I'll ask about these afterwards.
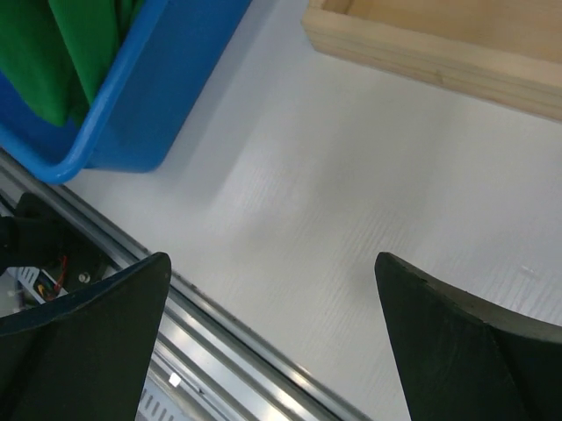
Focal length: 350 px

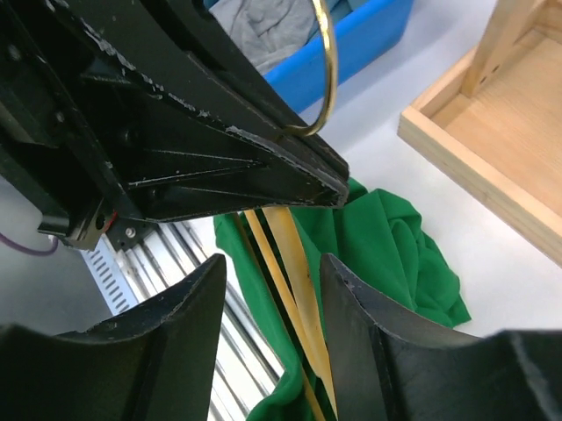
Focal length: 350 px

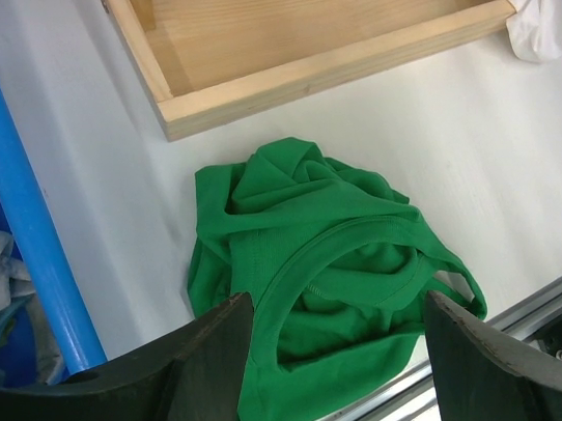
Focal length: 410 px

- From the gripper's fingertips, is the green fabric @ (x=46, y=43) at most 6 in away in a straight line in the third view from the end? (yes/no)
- No.
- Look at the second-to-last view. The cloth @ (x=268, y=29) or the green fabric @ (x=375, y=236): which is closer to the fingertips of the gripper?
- The green fabric.
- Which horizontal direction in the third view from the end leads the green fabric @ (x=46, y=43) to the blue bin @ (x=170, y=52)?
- Right.
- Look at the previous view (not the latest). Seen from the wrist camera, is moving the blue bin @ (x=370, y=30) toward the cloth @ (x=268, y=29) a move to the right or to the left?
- Left.
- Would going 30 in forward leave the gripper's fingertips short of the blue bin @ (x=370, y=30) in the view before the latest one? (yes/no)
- No.
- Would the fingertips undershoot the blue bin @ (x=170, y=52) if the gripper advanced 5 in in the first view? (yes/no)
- Yes.
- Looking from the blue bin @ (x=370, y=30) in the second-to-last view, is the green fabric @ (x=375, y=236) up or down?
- Down.
